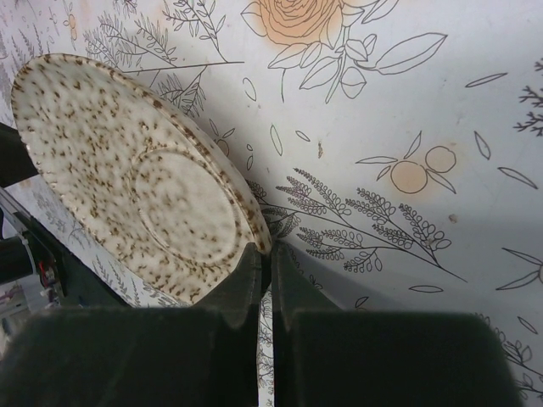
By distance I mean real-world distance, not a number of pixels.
Operator: what is distance between the point at (x=383, y=142) and the point at (x=448, y=134)
Robot: Approximately 0.020 metres.
Operator: Let me check the distance from the point at (x=0, y=200) to the point at (x=168, y=178).
Robot: Approximately 0.597 metres.
Operator: Depth to the point at (x=168, y=178), please.
Robot: Approximately 0.159 metres.
Operator: Tell me the distance from the viewpoint to the point at (x=448, y=134).
Robot: Approximately 0.095 metres.
Operator: What's the depth to the point at (x=504, y=209)?
Robot: Approximately 0.091 metres.
Operator: Which of these two is further from the camera: the point at (x=383, y=142), the point at (x=28, y=272)?
Robot: The point at (x=28, y=272).
